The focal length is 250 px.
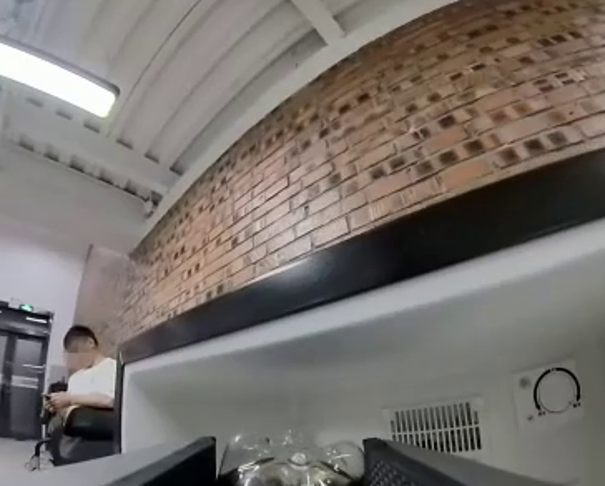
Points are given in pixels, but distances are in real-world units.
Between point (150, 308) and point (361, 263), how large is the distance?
1694 mm

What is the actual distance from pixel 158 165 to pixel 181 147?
0.271 m

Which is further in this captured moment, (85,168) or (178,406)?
(85,168)

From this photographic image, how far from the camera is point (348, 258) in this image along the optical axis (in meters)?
0.084

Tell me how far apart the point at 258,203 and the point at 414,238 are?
0.999 meters

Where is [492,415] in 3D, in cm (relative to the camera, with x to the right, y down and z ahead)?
(18.5, 15.0, 16.8)

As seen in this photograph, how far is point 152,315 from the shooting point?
1.350 meters

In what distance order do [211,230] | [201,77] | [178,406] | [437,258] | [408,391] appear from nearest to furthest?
[437,258]
[178,406]
[408,391]
[211,230]
[201,77]

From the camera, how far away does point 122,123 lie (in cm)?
163.0

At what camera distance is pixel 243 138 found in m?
1.395

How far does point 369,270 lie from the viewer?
0.255 ft

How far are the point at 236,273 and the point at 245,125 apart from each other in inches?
38.04

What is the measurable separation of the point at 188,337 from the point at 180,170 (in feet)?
7.338

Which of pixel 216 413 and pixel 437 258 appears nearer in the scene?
pixel 437 258

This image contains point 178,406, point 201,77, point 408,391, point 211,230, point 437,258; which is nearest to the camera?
point 437,258

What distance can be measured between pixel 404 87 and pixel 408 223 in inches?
38.24

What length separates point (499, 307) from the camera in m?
0.062

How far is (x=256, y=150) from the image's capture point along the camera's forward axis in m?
1.239

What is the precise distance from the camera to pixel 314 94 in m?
1.135

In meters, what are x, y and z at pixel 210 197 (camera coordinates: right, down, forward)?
(-0.506, -0.267, 1.371)

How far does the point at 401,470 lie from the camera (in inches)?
2.03

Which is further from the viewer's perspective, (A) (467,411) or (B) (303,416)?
(B) (303,416)

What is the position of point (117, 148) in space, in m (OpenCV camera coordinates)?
(-1.420, -0.809, 1.716)
